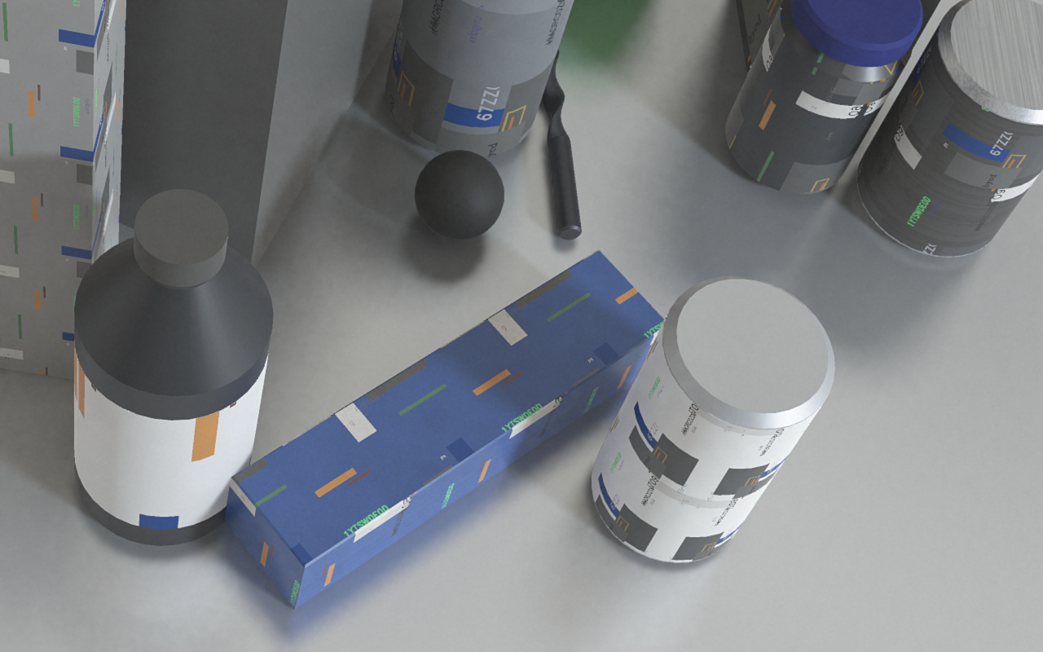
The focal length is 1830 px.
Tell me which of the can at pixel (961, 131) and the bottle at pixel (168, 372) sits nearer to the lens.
The bottle.
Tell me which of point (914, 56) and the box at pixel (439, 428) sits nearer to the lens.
The box at pixel (439, 428).
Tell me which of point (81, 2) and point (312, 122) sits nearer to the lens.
Point (81, 2).
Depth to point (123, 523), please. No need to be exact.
70 centimetres.
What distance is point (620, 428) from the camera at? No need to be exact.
72 centimetres.
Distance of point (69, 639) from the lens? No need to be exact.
69 centimetres.
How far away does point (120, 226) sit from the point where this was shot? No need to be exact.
79 centimetres.
